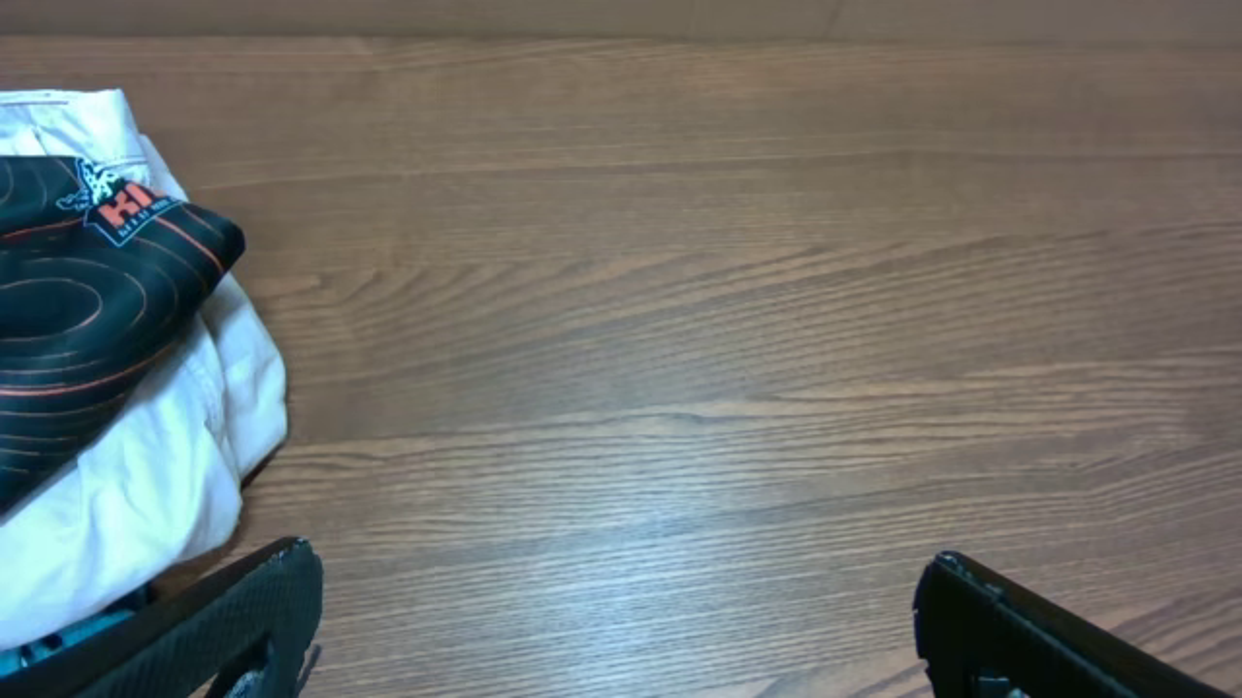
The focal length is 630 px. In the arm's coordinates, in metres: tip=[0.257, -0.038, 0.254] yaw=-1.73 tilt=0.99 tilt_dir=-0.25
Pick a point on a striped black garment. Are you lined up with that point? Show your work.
Striped black garment: at (119, 254)
Going straight down, the gripper lands at: (550, 671)
Offset right in the picture ≈ -0.215 m
Offset up in the picture ≈ 0.163 m
Picture right, in the arm's axes = (cos(yaw), sin(yaw)) = (cos(-1.73), sin(-1.73)) = (-0.159, -0.987)
Picture up, in the arm's axes = (-sin(yaw), cos(yaw)) = (0.987, -0.159)
Move = offset right · picture right + offset up · picture up = -0.215 · (-0.159, -0.987) + 0.163 · (0.987, -0.159) = (0.195, 0.186) m
New position = tip + move = (0.257, -0.038) + (0.195, 0.186) = (0.452, 0.148) m
Length of the move = √(0.195² + 0.186²) = 0.269 m
Lined up (within 0.02 m)? 0.269 ≥ 0.02, so no
